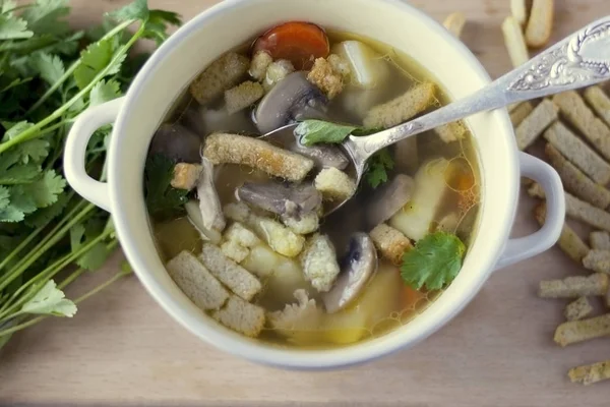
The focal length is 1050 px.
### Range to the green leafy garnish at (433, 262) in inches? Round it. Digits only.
17

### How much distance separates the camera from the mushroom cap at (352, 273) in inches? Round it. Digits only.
17

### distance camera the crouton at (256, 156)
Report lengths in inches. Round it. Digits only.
17

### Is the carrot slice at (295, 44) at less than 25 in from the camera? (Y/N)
Y.

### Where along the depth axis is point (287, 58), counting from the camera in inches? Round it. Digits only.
18

